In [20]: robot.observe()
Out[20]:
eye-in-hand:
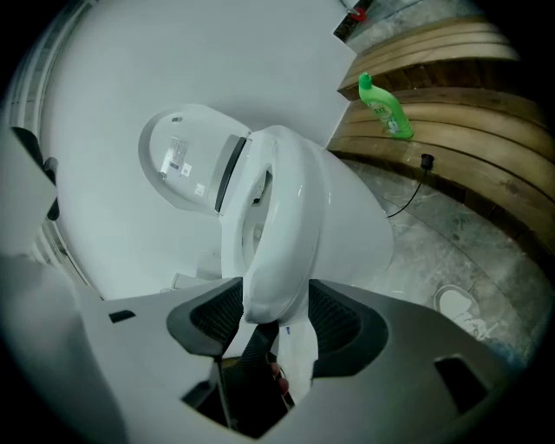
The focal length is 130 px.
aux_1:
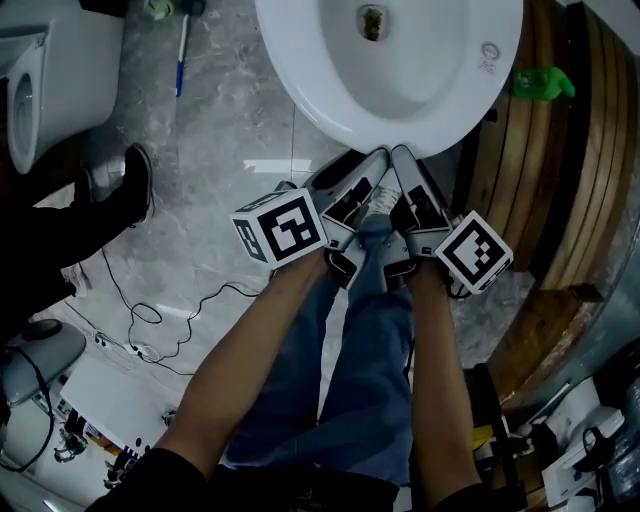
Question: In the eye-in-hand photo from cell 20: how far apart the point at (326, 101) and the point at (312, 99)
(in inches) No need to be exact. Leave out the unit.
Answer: 3

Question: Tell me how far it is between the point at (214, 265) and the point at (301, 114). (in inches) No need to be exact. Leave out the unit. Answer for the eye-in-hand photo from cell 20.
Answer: 45

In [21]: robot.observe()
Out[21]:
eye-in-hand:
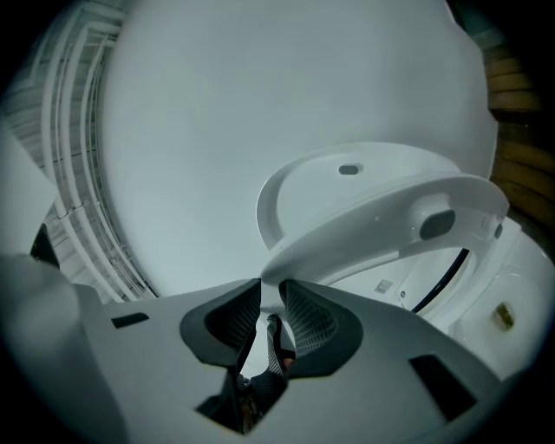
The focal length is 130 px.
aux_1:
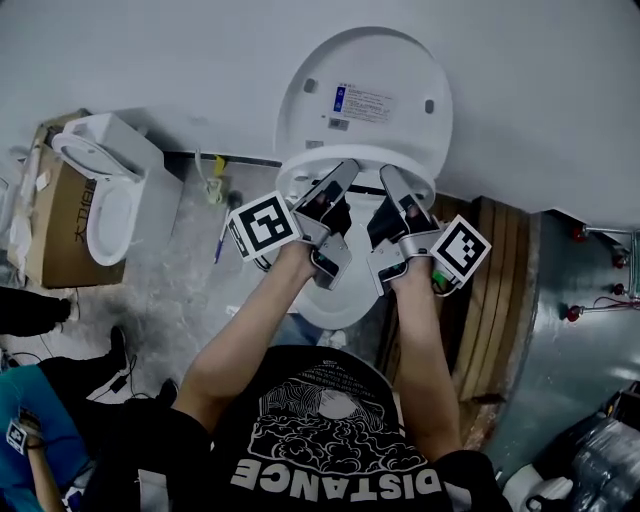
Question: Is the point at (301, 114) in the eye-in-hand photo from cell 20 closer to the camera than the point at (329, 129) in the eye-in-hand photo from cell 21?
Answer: no

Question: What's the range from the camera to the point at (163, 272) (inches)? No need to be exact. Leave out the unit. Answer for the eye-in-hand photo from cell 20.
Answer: 37

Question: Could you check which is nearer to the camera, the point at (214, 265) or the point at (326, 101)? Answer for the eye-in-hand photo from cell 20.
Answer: point at (326, 101)

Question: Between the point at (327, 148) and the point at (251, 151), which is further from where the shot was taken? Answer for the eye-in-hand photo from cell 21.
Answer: point at (251, 151)

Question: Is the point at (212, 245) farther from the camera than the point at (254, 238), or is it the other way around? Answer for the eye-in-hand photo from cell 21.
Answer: point at (212, 245)

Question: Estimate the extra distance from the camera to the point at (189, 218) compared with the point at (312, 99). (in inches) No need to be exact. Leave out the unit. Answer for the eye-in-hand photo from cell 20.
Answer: 10

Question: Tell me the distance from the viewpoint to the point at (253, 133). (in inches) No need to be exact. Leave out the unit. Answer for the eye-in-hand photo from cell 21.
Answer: 12

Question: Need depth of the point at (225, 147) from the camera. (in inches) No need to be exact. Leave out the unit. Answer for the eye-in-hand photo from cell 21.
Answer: 13

